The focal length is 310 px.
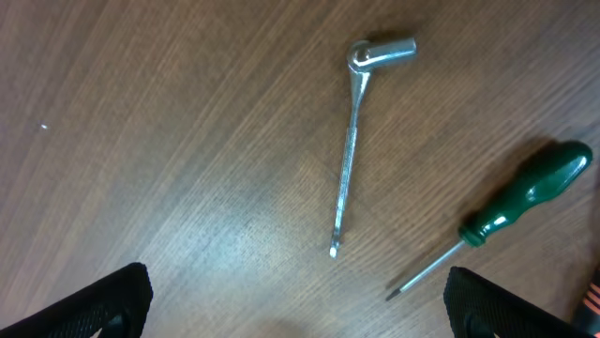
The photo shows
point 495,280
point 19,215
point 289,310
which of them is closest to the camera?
point 495,280

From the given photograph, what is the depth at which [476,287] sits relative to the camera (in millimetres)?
79

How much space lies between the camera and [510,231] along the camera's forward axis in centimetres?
17.8

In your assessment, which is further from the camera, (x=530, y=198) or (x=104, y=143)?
(x=104, y=143)

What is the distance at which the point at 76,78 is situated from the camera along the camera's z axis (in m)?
0.23

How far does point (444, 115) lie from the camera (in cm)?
17.3

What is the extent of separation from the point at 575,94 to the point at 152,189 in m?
0.27

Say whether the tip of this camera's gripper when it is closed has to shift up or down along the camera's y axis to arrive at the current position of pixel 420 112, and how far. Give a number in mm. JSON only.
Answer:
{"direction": "up", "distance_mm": 67}

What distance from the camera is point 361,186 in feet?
0.64

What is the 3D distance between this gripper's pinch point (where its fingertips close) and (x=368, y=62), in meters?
0.12

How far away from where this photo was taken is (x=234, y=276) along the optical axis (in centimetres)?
23.3

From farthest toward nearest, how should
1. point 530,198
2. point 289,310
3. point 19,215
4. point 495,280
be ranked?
point 19,215
point 289,310
point 495,280
point 530,198

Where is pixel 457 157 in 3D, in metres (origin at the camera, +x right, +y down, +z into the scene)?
(0.093, -0.006, 0.176)

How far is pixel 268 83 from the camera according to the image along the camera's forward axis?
194 millimetres

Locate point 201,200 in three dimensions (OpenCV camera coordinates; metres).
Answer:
(-0.071, 0.024, 0.225)

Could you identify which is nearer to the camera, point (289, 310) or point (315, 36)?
point (315, 36)

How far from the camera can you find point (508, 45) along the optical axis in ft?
0.52

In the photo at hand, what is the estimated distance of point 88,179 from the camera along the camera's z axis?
0.25 metres

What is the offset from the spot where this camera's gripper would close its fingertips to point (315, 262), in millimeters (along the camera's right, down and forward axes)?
(13, 31, 119)

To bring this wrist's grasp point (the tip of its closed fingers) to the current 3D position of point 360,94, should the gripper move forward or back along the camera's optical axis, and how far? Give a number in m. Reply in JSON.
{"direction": "forward", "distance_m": 0.084}

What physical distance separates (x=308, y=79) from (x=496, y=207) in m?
0.13

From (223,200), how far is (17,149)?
19.6cm

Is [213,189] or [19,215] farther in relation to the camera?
[19,215]

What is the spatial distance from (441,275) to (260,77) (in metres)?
0.17

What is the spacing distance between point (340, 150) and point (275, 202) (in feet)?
0.19

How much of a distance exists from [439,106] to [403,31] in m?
0.05

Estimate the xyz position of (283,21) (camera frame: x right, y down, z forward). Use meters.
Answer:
(-0.008, -0.089, 0.183)
